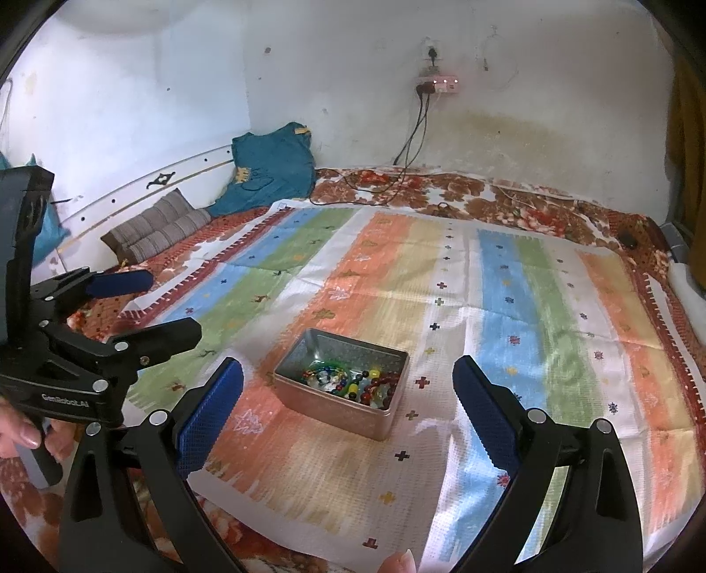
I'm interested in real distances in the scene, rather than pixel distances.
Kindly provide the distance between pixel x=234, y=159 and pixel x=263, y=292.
96.6 cm
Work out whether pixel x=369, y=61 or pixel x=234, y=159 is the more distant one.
Pixel x=234, y=159
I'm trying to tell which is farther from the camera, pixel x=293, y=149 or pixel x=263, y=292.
Pixel x=293, y=149
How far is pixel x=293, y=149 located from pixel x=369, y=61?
52.8 cm
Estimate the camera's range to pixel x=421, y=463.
24.0 cm
